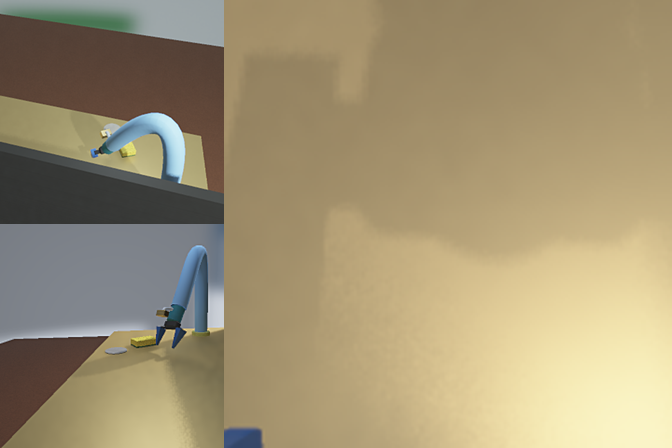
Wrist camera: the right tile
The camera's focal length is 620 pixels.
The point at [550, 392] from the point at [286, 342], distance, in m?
roughly 0.062 m
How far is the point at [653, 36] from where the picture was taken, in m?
It's 0.164 m away.
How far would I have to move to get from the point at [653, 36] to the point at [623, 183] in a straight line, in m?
~0.045 m
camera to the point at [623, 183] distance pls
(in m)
That's 0.149 m.
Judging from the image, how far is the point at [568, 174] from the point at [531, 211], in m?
0.014 m or so.
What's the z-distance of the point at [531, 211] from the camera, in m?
Estimated at 0.151 m.
